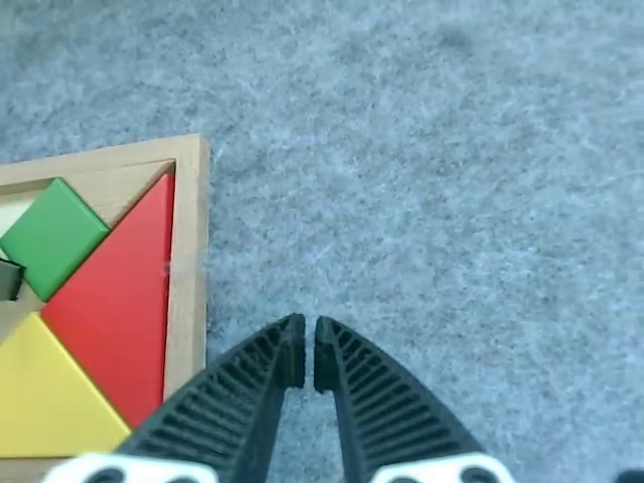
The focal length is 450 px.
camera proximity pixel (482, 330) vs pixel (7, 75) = Pixel (482, 330)
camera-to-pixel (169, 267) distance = 159 mm
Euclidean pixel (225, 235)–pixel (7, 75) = 144 mm
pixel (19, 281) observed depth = 169 mm
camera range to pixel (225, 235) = 168 mm
